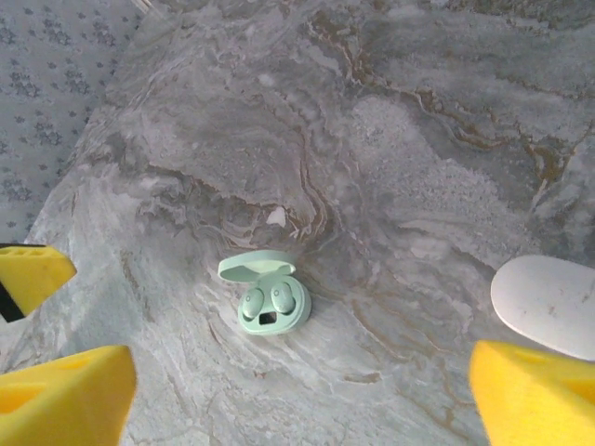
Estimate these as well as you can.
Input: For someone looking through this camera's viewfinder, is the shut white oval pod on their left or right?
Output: Right
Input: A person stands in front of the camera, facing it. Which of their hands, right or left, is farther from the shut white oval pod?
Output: Right
